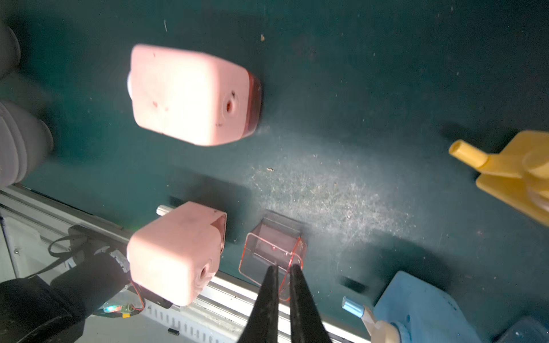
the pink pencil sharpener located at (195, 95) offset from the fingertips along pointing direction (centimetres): 6.1
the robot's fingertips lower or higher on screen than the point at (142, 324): higher
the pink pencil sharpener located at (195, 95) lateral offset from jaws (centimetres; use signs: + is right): -5.0
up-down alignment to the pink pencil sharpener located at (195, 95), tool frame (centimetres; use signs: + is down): -7.3
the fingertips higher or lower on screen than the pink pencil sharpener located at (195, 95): lower
